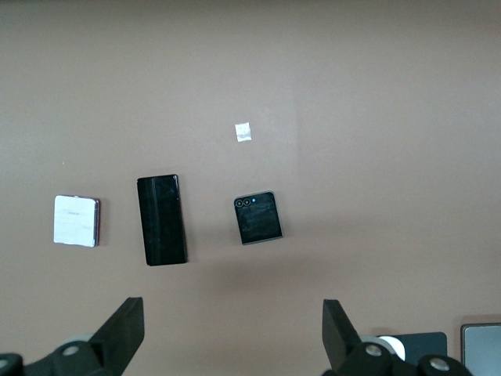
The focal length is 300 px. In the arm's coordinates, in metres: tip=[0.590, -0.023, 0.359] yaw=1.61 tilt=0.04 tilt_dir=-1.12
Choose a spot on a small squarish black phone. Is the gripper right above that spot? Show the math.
Small squarish black phone: at (256, 211)
Where the gripper would land: (255, 206)
Offset right in the picture ≈ 0.002 m
Offset up in the picture ≈ -0.010 m
Picture right, in the arm's axes = (cos(yaw), sin(yaw)) = (cos(1.61), sin(1.61)) = (-0.039, 0.999)
Picture up, in the arm's axes = (-sin(yaw), cos(yaw)) = (-0.999, -0.039)
Move = offset right × picture right + offset up × picture up = 0.002 × (-0.039, 0.999) + (-0.010) × (-0.999, -0.039) = (0.010, 0.002) m
New position = tip + move = (0.590, -0.023) + (0.010, 0.002) = (0.600, -0.021) m
Distance to move = √(0.010² + 0.002²) = 0.010 m
Lined up (within 0.02 m)? 0.010 < 0.02, so yes
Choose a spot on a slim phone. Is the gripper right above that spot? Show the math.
Slim phone: at (164, 238)
Where the gripper would land: (255, 206)
Offset right in the picture ≈ -0.158 m
Offset up in the picture ≈ -0.055 m
Picture right, in the arm's axes = (cos(yaw), sin(yaw)) = (cos(1.61), sin(1.61)) = (-0.039, 0.999)
Picture up, in the arm's axes = (-sin(yaw), cos(yaw)) = (-0.999, -0.039)
Move = offset right × picture right + offset up × picture up = -0.158 × (-0.039, 0.999) + (-0.055) × (-0.999, -0.039) = (0.061, -0.156) m
New position = tip + move = (0.590, -0.023) + (0.061, -0.156) = (0.651, -0.179) m
Distance to move = √(0.061² + (-0.156)²) = 0.168 m
Lined up (within 0.02 m)? 0.168 ≥ 0.02, so no
